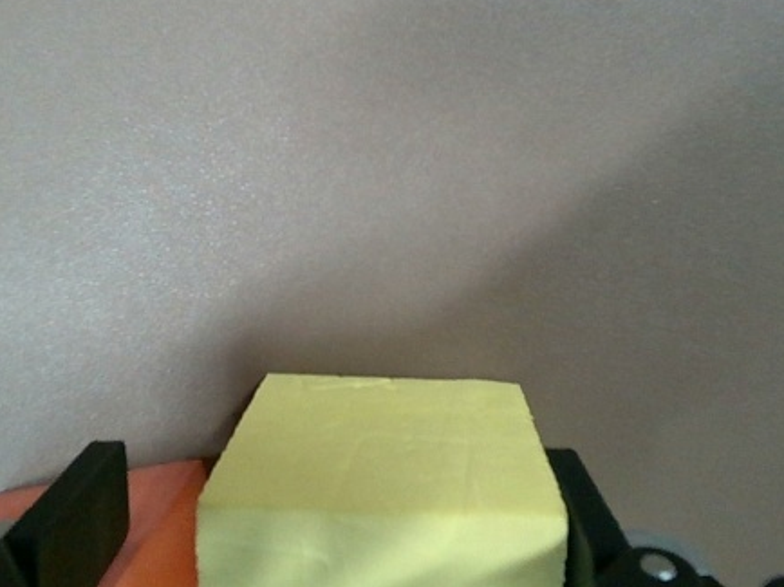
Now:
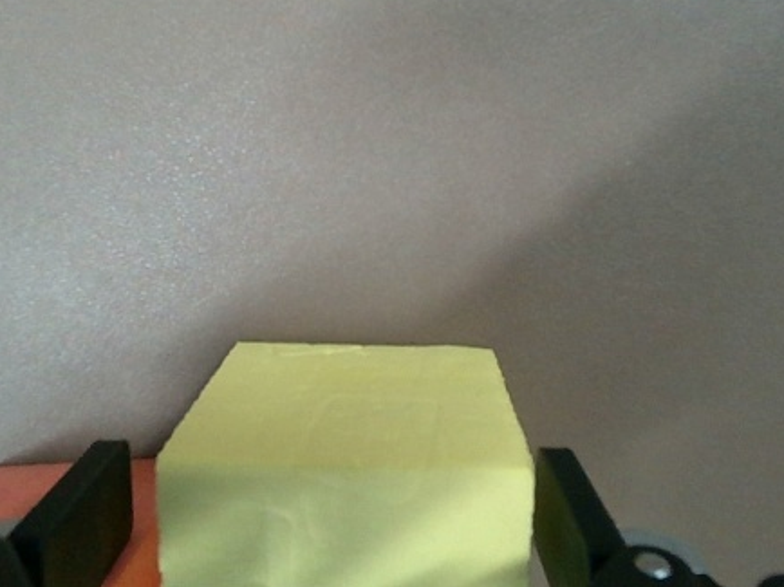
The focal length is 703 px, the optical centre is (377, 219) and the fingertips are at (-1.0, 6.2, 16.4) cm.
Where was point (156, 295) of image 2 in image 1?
[162, 302]
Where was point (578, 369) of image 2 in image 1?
[587, 371]
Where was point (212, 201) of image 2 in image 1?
[217, 208]
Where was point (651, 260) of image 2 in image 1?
[658, 265]
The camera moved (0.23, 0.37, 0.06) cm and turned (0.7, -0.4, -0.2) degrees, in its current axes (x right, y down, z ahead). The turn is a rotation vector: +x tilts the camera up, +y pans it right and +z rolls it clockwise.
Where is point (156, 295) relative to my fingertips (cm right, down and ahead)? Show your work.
Same point in image 1: (162, 302)
Lens distortion: small
Corrected for the turn = (162, 302) rotated by (-0.7, 0.4, 0.2) degrees = (167, 310)
Parallax in y = 310 − 295 = 15 px
Pixels from centre = 310 − 219 = 91 px
Depth = (focal length × move down − pixels from centre × move ahead) / parallax = (703 × 0.37 − 91 × 0.06) / 15 = (260.11 − 5.46) / 15 = 254.65 / 15 = 17.0 cm
Right of the camera = (x − centre x) × depth / focal length = (156 − 377) × 17.0 / 703 = -5.3 cm
Down from the camera = (y − centre y) × depth / focal length = (295 − 219) × 17.0 / 703 = 1.8 cm
Offset = (right, down, depth) − fingertips = (-5.3, 1.8, 17.0) − (-1.0, 6.2, 16.4) = (-4.3, -4.4, 0.6) cm
Between the fingers? no
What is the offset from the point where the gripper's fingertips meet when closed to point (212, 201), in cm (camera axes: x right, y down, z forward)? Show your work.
Same point in image 1: (217, 208)
Lens distortion: small
Corrected for the turn = (217, 208) rotated by (-0.7, 0.4, 0.2) degrees = (222, 216)
Parallax in y = 216 − 201 = 15 px
Pixels from centre = 216 − 219 = -3 px
Depth = (focal length × move down − pixels from centre × move ahead) / parallax = (703 × 0.37 − (-3) × 0.06) / 15 = (260.11 − (-0.18)) / 15 = 260.29 / 15 = 17.4 cm
Right of the camera = (x − centre x) × depth / focal length = (212 − 377) × 17.4 / 703 = -4.1 cm
Down from the camera = (y − centre y) × depth / focal length = (201 − 219) × 17.4 / 703 = -0.4 cm
Offset = (right, down, depth) − fingertips = (-4.1, -0.4, 17.4) − (-1.0, 6.2, 16.4) = (-3.1, -6.6, 1.0) cm
Between the fingers? no
